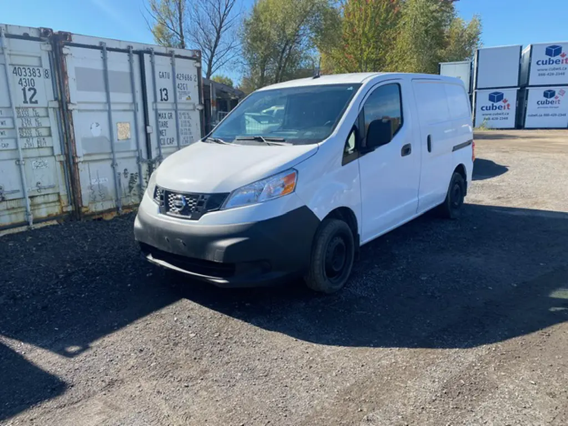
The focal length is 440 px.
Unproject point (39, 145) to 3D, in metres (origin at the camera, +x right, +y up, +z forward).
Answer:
(-3.43, 0.95, 6.14)

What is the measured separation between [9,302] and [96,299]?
2.68 ft

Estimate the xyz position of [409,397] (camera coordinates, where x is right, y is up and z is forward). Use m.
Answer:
(0.79, -1.16, 2.75)

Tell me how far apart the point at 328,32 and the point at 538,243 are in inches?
1130

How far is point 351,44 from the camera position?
27.0 metres

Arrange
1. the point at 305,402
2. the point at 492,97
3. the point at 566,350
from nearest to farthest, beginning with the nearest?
the point at 305,402 → the point at 566,350 → the point at 492,97

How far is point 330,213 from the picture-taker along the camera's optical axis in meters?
4.12

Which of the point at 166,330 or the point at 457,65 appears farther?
the point at 457,65

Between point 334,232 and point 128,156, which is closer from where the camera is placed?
point 334,232

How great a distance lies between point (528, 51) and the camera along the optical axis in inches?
1049

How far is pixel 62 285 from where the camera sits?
14.9 feet

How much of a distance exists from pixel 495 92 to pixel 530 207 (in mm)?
23137

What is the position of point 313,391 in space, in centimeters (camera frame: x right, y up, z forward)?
(19, -116, 285)

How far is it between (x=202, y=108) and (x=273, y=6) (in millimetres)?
26065

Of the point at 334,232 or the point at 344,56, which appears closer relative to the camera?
the point at 334,232

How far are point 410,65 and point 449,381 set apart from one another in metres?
32.3

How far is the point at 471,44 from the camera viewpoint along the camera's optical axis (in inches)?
1620

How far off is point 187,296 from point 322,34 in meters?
30.8

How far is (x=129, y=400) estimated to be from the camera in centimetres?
280

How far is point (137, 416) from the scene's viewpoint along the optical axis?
2656mm

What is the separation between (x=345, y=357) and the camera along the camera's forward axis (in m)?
3.23

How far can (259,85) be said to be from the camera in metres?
32.8

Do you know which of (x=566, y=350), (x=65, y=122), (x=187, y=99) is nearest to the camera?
(x=566, y=350)
